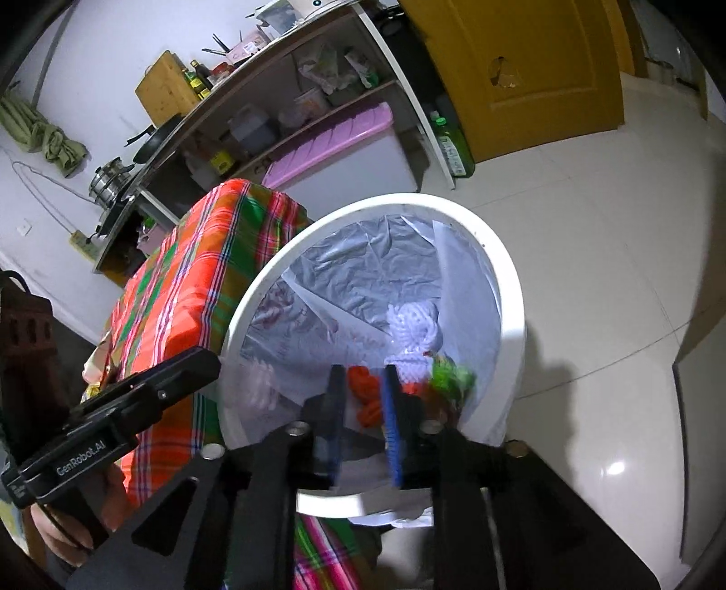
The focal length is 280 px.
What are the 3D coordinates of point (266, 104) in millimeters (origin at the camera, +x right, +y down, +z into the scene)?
(-398, -834, 892)

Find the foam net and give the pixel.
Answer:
(413, 322)

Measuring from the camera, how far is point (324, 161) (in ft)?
2.72

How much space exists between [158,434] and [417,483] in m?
0.19

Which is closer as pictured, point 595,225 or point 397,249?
point 397,249

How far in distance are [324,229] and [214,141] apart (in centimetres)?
114.1

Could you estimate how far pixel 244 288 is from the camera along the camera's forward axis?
0.29m

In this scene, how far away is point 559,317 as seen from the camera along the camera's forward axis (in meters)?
0.53

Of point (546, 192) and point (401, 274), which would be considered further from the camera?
point (546, 192)

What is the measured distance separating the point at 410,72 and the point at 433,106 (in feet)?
0.49

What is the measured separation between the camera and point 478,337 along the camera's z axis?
212 mm

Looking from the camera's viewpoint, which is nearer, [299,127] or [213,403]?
[213,403]

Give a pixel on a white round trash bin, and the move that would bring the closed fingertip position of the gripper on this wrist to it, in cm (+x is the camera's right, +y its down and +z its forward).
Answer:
[408, 199], offset (3.7, -12.1, 8.3)

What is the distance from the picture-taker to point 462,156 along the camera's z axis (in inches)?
32.67

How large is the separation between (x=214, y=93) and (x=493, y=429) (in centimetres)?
96.6

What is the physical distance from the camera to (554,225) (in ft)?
2.09

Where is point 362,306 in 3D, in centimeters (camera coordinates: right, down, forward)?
(0.1, 0.1, 33.3)

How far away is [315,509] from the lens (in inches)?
4.66

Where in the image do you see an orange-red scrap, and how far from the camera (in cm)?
[363, 395], 30.5 cm

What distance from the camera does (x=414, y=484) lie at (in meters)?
0.07
